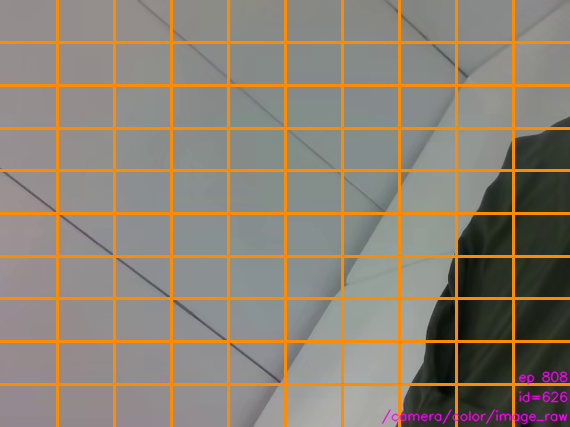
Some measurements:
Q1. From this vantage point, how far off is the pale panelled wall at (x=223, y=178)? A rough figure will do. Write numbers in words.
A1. Nine hundred sixty-six millimetres.

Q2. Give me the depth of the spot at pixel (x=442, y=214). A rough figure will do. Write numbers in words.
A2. Seven hundred eighty-three millimetres.

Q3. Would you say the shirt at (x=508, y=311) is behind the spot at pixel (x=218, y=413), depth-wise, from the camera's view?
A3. Nope.

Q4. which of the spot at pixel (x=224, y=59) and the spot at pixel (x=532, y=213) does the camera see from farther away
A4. The spot at pixel (x=224, y=59).

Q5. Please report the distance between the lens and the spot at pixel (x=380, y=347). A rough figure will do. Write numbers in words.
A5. Six hundred sixty-seven millimetres.

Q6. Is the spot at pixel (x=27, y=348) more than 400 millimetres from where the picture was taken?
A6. Yep.

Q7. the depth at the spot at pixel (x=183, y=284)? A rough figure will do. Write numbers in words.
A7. Nine hundred fourteen millimetres.

